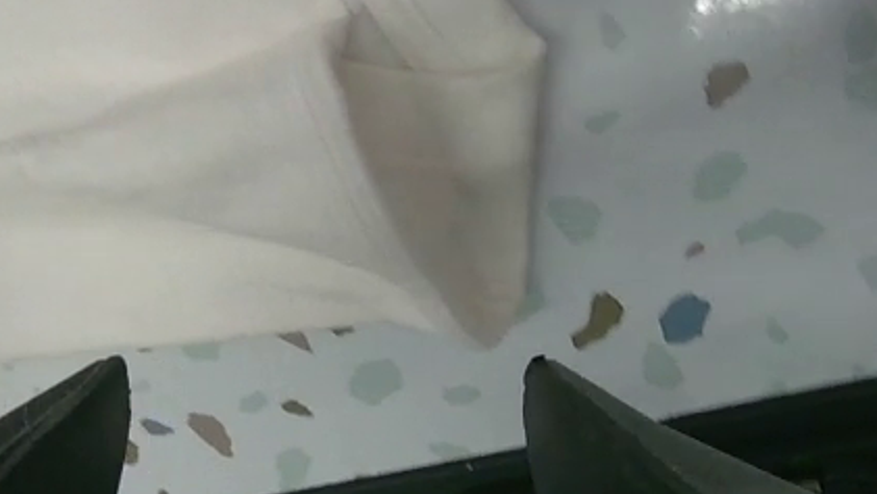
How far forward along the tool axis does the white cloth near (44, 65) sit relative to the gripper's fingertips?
To be level with the white cloth near (44, 65), the gripper must still advance 0.112 meters.
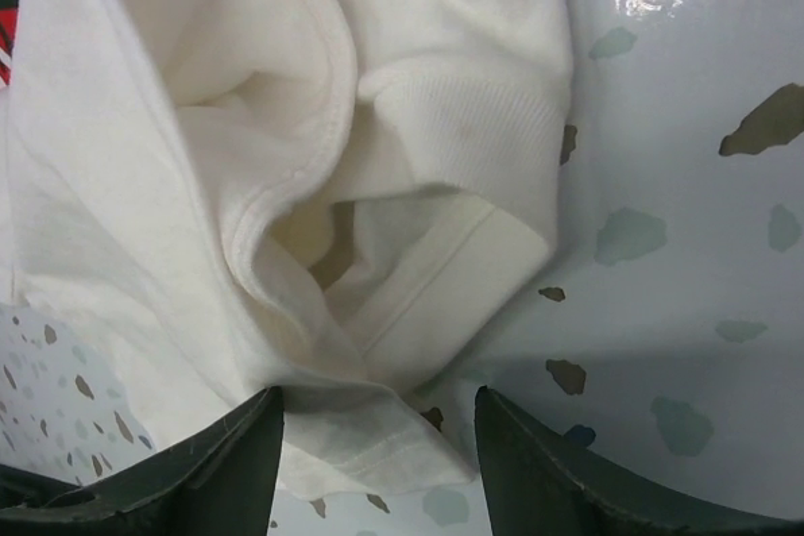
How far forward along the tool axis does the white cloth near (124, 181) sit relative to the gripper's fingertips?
To be level with the white cloth near (124, 181), the gripper must still advance 0.036 meters.
